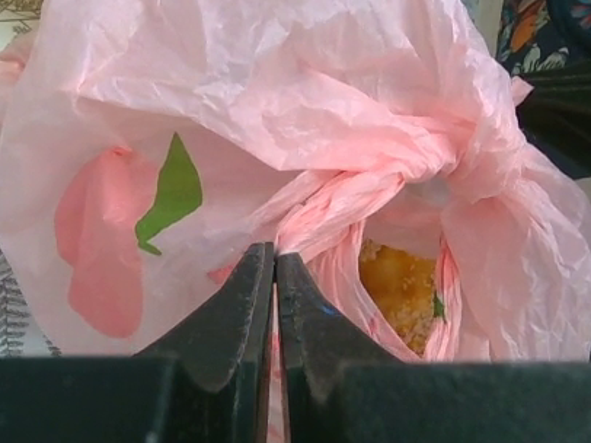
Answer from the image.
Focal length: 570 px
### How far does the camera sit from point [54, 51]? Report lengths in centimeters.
17.4 centimeters

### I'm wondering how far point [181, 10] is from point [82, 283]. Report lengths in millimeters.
98 millimeters

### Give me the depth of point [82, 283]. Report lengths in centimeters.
19.7 centimeters

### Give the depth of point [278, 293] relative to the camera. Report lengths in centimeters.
11.5 centimeters

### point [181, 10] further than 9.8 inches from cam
no

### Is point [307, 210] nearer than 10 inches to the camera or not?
yes

